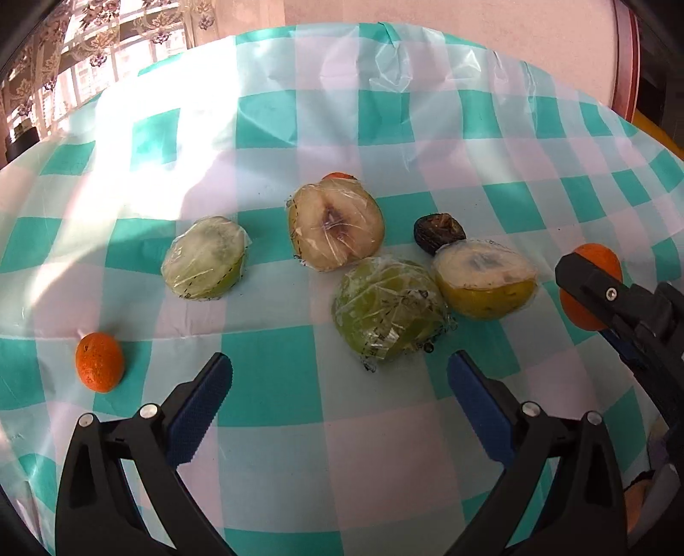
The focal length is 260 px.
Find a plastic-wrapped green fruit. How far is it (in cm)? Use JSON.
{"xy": [389, 308], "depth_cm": 11.5}
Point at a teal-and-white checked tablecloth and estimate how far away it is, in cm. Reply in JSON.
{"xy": [273, 377], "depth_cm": 13.0}
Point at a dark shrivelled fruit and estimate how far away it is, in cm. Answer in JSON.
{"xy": [438, 233], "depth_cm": 17.0}
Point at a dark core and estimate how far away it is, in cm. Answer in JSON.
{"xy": [337, 225], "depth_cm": 16.2}
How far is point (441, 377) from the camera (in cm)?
12.4
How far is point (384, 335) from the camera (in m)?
0.12
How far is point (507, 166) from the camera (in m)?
0.22
